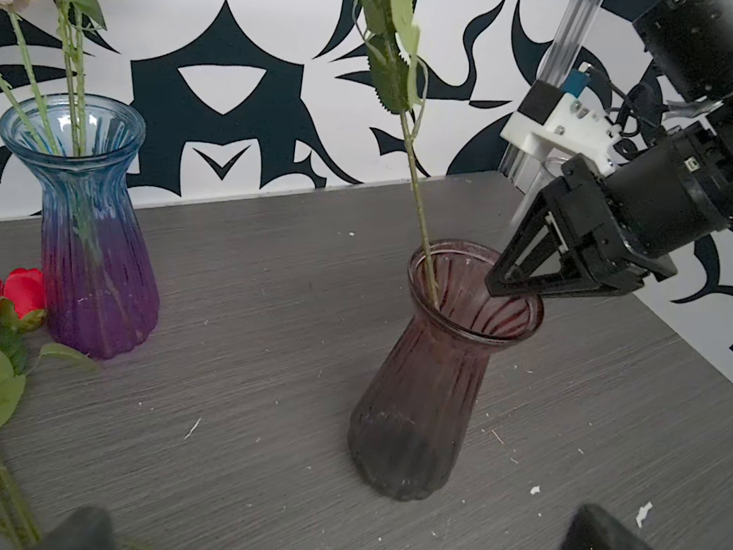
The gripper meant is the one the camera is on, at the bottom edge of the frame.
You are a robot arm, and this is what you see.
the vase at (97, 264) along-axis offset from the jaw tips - 31.6 cm
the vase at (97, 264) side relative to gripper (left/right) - left
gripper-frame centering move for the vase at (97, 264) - 20.7 cm left / 10.0 cm down
